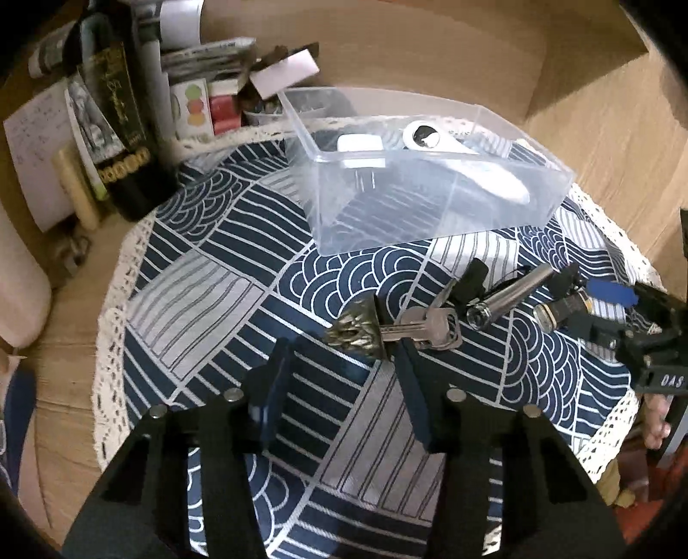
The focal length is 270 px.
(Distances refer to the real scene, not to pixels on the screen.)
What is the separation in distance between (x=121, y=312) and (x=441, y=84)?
1.601 feet

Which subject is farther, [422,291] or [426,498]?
[422,291]

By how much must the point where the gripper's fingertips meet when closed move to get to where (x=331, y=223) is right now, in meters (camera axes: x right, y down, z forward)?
(-0.007, -0.065, 0.015)

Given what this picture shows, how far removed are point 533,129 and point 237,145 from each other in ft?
1.737

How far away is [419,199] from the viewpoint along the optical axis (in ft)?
0.491

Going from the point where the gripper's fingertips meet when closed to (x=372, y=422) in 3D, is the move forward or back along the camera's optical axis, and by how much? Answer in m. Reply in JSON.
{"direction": "back", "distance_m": 0.018}

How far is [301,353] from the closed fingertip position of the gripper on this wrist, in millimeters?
22

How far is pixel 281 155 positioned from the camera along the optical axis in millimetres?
240

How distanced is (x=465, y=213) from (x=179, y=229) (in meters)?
0.216

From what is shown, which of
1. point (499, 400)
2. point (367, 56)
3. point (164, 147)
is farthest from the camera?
point (367, 56)

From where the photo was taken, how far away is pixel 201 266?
0.514 ft

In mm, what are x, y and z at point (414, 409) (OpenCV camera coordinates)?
(25, 46, 83)

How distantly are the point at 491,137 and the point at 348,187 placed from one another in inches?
10.34

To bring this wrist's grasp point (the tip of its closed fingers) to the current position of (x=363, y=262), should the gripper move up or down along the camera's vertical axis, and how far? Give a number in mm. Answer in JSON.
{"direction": "up", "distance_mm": 44}

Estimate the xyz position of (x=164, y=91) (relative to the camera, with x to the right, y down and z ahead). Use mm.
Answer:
(-164, -170, 152)

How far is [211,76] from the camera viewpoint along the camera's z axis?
17.3 cm

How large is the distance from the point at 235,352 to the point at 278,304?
0.122 ft

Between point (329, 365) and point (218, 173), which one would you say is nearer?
point (329, 365)

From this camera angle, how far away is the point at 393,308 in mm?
154

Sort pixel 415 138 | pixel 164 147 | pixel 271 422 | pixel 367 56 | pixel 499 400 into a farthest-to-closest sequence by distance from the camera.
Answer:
pixel 367 56, pixel 415 138, pixel 164 147, pixel 499 400, pixel 271 422

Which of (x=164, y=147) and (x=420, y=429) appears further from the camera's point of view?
(x=164, y=147)

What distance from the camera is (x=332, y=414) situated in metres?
0.113

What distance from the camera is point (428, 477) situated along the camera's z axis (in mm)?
94

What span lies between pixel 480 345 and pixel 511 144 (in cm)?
24.7

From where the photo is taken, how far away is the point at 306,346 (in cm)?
13.4

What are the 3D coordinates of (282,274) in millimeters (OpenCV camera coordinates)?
(-38, -2, 158)

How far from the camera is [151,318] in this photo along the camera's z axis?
0.125m
